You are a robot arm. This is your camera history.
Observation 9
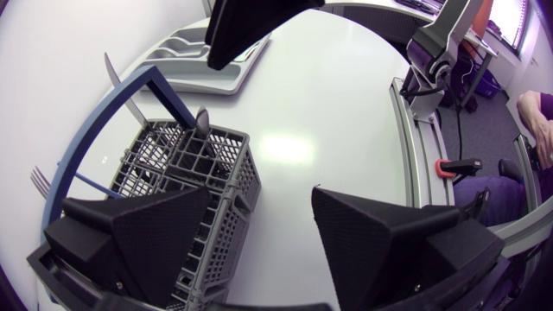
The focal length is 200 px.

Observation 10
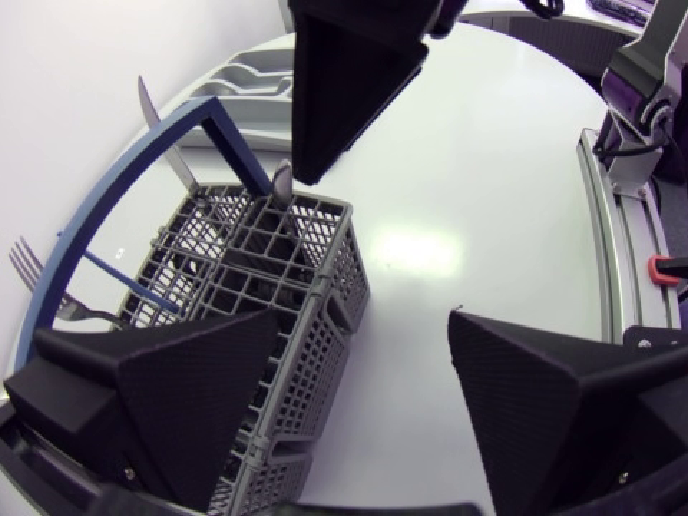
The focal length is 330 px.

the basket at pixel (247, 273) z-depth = 19.2 centimetres
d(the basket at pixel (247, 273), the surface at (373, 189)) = 22.1 centimetres
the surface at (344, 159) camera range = 41.0 centimetres
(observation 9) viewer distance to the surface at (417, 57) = 21.9 centimetres
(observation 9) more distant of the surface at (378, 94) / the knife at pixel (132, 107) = the surface at (378, 94)
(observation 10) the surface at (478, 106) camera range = 42.4 centimetres
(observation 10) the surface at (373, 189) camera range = 37.2 centimetres
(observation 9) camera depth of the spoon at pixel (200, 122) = 18.6 centimetres
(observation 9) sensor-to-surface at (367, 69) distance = 41.7 centimetres
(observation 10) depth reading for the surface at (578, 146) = 33.7 centimetres
